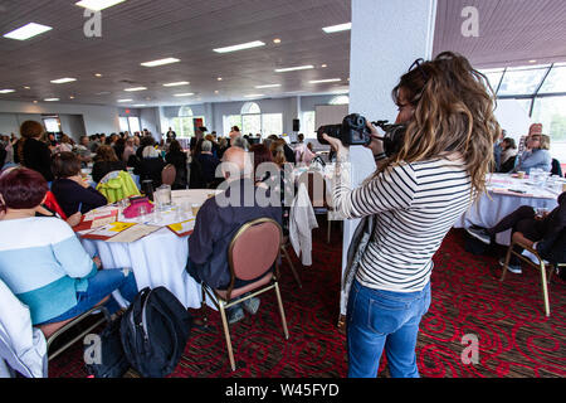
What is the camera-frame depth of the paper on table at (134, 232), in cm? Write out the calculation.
Edges: (106, 241), (161, 227)
Real size across the view ≈ 39.2 cm
Size in pixels = sqrt((161 - 106)^2 + (241 - 227)^2) = 57 px
Focal length ≈ 270 px
Distance from the camera = focal length * real size / size in pixels = 270 * 39.2 / 57 = 185.7 cm
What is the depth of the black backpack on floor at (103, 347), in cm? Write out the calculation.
Edges: (120, 316), (119, 377)
Real size across the view ≈ 36.3 cm
Size in pixels = sqrt((120 - 119)^2 + (377 - 316)^2) = 61 px
Distance from the camera = focal length * real size / size in pixels = 270 * 36.3 / 61 = 160.7 cm
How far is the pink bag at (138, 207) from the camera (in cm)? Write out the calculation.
Edges: (123, 210), (153, 205)
Real size across the view ≈ 25.1 cm
Size in pixels = sqrt((153 - 123)^2 + (210 - 205)^2) = 30 px
Distance from the camera = focal length * real size / size in pixels = 270 * 25.1 / 30 = 225.9 cm
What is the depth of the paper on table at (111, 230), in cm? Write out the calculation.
Edges: (86, 233), (136, 222)
Real size across the view ≈ 36.4 cm
Size in pixels = sqrt((136 - 86)^2 + (233 - 222)^2) = 51 px
Distance from the camera = focal length * real size / size in pixels = 270 * 36.4 / 51 = 192.7 cm
